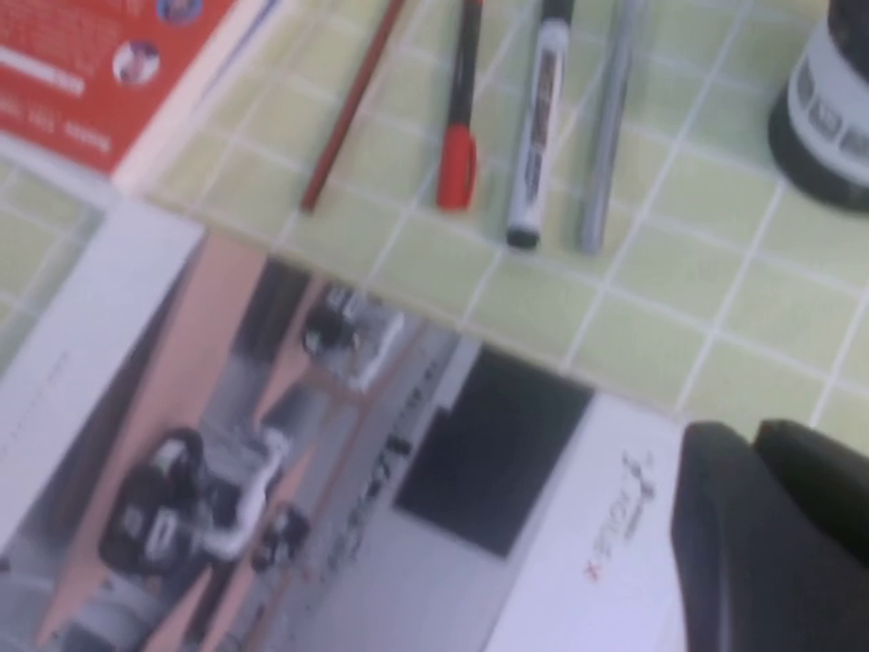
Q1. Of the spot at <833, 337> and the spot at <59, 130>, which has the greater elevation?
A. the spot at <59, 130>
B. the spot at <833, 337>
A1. A. the spot at <59, 130>

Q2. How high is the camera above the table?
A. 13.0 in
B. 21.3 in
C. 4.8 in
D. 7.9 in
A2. A. 13.0 in

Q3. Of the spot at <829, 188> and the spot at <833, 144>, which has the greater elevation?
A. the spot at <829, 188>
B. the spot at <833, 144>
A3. B. the spot at <833, 144>

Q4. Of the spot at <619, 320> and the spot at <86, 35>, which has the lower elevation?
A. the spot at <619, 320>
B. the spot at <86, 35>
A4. A. the spot at <619, 320>

